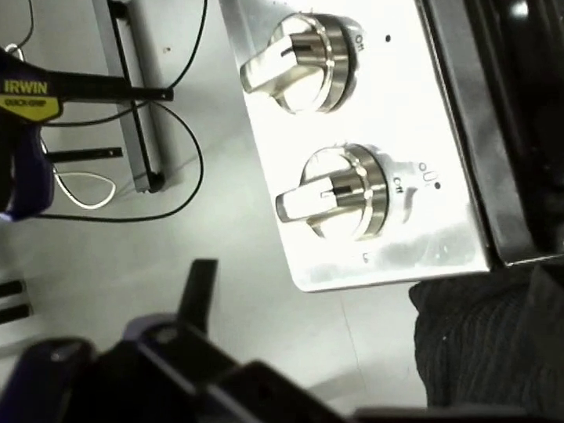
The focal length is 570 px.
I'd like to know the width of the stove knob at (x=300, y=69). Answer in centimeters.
5.2 centimeters.
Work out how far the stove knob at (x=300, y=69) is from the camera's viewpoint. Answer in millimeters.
271 millimeters.
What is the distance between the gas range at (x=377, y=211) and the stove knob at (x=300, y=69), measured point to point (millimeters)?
77 millimeters.
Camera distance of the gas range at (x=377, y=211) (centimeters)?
27.8 centimeters.
